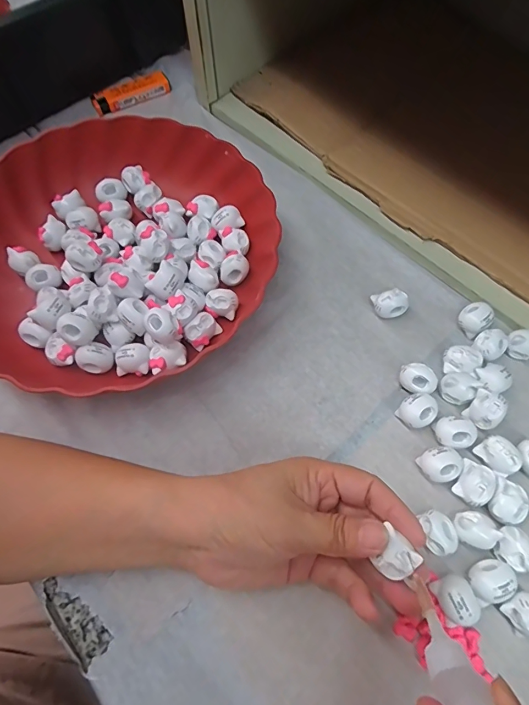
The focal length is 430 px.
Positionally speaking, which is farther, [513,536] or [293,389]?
[293,389]

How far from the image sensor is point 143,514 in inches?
9.15

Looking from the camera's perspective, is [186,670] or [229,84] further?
[229,84]

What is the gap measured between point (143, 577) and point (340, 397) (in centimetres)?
17.2

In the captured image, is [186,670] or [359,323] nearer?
[186,670]

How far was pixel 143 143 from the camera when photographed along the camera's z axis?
0.384m

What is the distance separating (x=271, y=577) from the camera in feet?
0.791

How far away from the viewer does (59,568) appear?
9.81 inches

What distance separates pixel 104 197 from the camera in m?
0.371

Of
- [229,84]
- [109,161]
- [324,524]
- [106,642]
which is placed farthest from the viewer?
[229,84]

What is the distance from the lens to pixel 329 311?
340 mm

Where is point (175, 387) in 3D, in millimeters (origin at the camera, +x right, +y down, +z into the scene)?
(-65, 26, 314)

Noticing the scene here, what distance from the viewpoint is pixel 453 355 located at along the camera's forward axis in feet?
1.010

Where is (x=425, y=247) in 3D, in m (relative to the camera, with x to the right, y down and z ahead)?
(0.135, -0.088, 0.360)

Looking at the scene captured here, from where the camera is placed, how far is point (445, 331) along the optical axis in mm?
333

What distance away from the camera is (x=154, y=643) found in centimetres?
24.9

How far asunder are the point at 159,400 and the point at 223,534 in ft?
0.393

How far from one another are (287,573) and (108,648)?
11.5cm

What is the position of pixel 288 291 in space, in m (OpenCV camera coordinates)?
(0.020, -0.050, 0.350)

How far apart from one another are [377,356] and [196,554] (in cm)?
18.8

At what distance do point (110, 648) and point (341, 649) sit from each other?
5.30 inches

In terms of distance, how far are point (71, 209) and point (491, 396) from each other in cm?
35.8

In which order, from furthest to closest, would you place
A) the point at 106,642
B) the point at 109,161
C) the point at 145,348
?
the point at 109,161
the point at 145,348
the point at 106,642
